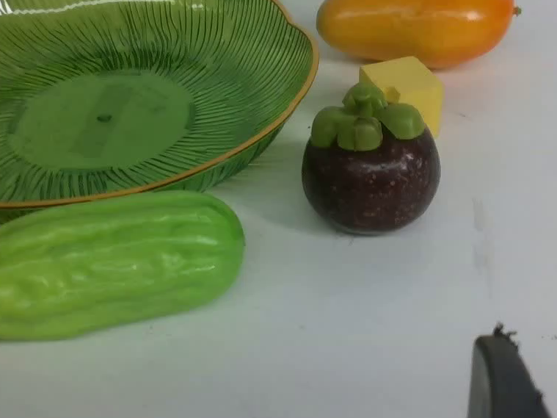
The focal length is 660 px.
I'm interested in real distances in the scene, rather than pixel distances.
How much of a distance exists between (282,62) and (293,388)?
202 mm

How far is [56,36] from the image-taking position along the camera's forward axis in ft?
1.39

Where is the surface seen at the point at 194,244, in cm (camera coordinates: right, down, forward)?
(-3.2, 1.4, 25.4)

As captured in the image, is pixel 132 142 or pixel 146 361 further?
pixel 132 142

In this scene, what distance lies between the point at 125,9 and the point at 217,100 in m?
0.10

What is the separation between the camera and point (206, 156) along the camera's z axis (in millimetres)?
346

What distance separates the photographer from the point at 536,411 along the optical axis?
0.282ft

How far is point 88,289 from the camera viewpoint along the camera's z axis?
0.794 ft

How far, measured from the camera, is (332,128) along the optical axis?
285 millimetres

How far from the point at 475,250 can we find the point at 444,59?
0.14 m

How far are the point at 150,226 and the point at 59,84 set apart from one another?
0.19 metres

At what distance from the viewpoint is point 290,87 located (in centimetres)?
36.3

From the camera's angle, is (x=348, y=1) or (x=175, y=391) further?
(x=348, y=1)

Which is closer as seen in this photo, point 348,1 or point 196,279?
point 196,279

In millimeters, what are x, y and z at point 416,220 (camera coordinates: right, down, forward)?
(67, 6, 319)

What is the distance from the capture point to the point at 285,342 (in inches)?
10.59

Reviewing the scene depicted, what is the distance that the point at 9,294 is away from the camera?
234 millimetres

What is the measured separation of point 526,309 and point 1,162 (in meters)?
0.27

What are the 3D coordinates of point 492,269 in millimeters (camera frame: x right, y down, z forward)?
(95, 27, 292)

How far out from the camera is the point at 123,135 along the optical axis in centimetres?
36.9

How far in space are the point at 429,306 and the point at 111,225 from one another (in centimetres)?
13.4
